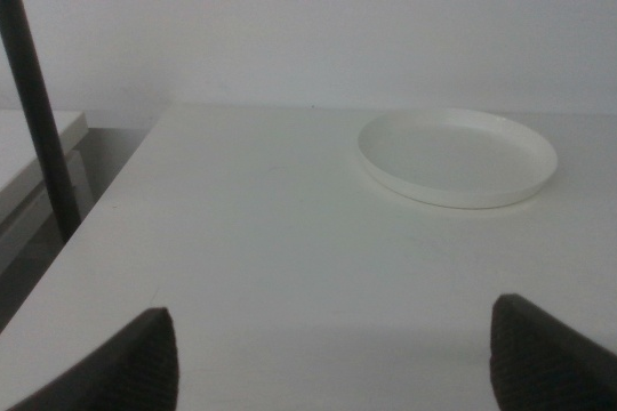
> What is the depth gap between the gripper fingertips and the dark pole, along the approach direction only?
Options: 5.7 in | 10.8 in
10.8 in
> Up or down, going by the wrist camera, to point the end effector at the dark pole?
Options: up | down
up
> The gripper must shift which way to line up with the dark pole, left or right?
Options: right | left
left
